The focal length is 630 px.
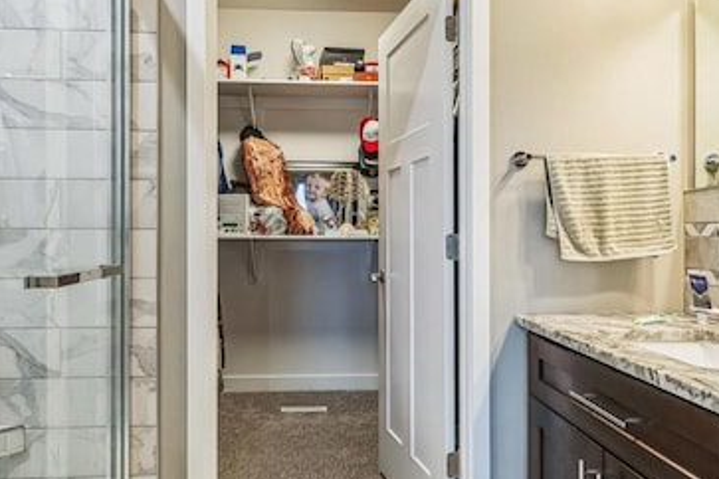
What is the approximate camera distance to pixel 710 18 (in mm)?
1998

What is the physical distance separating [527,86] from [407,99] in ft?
1.99

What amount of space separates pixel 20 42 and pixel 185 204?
0.63 meters

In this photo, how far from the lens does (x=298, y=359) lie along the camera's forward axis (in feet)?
14.0

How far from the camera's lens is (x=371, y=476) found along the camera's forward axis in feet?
9.58

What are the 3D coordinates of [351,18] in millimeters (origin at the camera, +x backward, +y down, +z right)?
(-4104, -1472, -55)

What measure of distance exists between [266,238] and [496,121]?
2.08m

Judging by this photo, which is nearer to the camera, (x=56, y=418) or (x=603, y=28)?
(x=56, y=418)

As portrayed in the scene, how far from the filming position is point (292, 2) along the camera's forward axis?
3.91 meters

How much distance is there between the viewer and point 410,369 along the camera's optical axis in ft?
8.18

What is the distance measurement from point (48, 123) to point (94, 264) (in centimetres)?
41

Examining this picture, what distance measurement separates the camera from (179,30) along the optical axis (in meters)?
1.92

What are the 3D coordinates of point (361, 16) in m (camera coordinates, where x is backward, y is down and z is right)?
(-4.11, -1.49, 0.01)

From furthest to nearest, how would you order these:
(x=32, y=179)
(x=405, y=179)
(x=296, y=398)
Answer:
(x=296, y=398) > (x=405, y=179) > (x=32, y=179)

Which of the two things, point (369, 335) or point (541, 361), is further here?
point (369, 335)

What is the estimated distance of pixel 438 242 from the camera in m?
2.19

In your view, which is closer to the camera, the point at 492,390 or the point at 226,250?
the point at 492,390

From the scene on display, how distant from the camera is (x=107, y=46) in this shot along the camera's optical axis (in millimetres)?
1837

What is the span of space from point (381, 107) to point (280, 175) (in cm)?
122

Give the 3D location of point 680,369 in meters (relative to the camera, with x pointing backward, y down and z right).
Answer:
(-1.29, 0.26, 0.65)

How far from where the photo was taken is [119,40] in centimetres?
187

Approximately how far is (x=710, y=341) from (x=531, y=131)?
81cm

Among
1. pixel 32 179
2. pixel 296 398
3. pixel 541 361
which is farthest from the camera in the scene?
pixel 296 398
